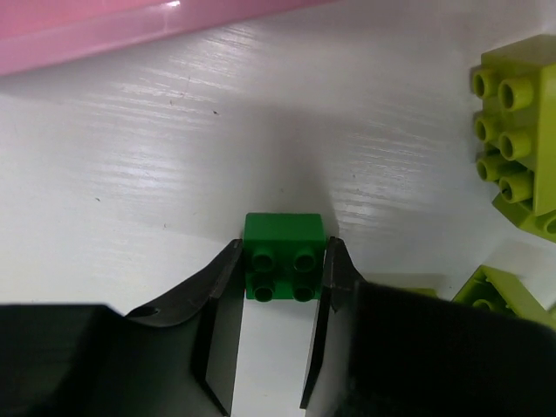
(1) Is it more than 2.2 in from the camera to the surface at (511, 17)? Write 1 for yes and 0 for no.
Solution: 1
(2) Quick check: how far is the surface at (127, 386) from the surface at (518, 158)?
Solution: Roughly 4.7 in.
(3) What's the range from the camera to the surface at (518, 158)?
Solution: Roughly 4.1 in.
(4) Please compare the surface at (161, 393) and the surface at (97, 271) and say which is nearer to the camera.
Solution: The surface at (161, 393).
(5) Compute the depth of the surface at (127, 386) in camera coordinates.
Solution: Roughly 1.5 in.
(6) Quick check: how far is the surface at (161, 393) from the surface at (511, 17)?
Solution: Roughly 5.5 in.
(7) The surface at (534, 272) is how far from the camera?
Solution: Roughly 6.3 in.
